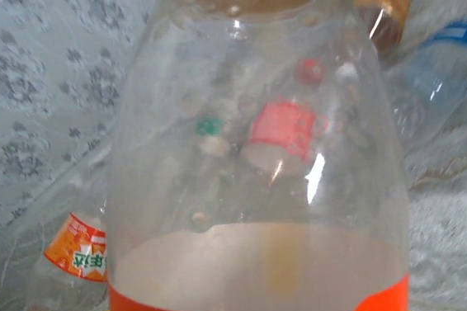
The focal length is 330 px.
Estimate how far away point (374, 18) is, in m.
0.30
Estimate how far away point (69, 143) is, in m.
0.37
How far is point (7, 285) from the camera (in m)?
0.32
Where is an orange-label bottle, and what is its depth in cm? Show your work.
Position in the image: (77, 251)
Edge pixels: (71, 273), (97, 228)
Size in the image = √((97 − 71)² + (273 − 228)²) = 52 px
True size ≈ 4.1 cm
Depth = focal length × true size / size in the image = 330 × 4.1 / 52 = 26.0 cm
